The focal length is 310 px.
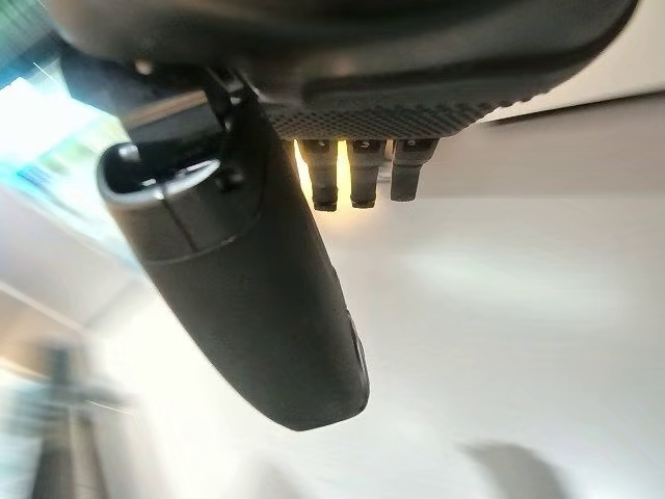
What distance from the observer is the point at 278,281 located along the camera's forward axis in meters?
0.066

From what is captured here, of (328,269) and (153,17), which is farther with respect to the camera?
(328,269)

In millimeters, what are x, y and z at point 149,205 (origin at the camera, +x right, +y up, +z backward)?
(-30, 9, -52)

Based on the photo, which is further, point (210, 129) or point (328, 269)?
point (328, 269)

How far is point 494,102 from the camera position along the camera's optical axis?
63mm

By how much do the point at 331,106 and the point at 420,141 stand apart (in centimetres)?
5.5

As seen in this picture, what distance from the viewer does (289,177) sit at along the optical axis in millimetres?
65

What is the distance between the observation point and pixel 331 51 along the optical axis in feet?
0.169

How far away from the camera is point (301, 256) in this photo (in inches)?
2.71

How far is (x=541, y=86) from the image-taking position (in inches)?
2.25

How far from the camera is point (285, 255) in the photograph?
6.5 cm

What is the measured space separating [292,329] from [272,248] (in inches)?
0.85

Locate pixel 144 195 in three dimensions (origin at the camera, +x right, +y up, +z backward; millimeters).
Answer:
(-30, 11, -52)

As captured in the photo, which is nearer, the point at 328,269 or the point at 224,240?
the point at 224,240

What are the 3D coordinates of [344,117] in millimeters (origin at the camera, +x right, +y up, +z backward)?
(3, 33, -73)

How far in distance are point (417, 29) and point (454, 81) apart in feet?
0.041

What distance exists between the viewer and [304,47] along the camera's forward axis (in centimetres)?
5.1

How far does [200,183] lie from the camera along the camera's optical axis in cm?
5.1

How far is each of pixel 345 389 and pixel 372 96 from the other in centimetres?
8.3

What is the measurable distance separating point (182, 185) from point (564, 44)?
6.6cm

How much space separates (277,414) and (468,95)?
3.89 inches
